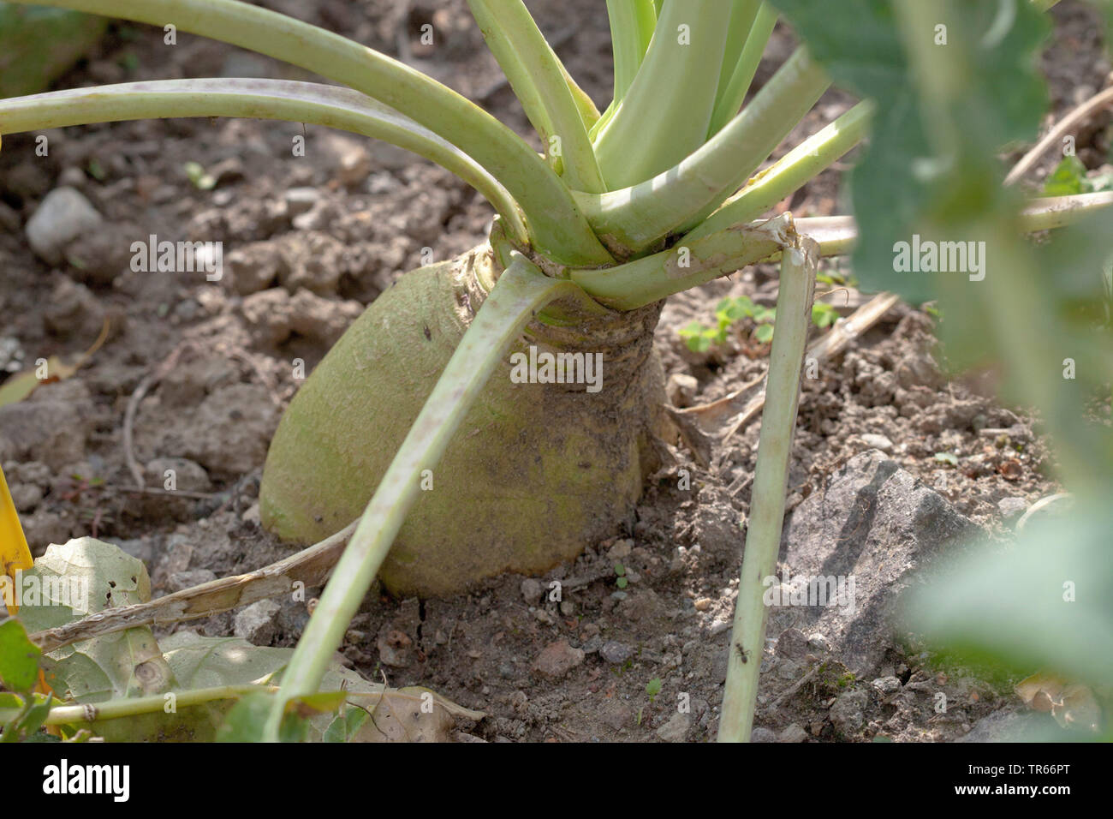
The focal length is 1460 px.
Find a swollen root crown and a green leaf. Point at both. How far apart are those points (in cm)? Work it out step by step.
Swollen root crown: at (500, 449), depth: about 44.3 cm
Green leaf: at (92, 594), depth: about 41.3 cm
Gap across the image: about 12.1 cm
Depth gap = 44.3 - 41.3 = 3.0 cm
Straight-line distance = sqrt(gap across the image^2 + depth gap^2) = sqrt(12.1^2 + 3.0^2) = 12.5 cm
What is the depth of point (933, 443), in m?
0.502
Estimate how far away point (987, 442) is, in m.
0.497
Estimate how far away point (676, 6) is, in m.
0.379
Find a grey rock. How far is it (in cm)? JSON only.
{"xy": [866, 554], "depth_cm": 43.2}
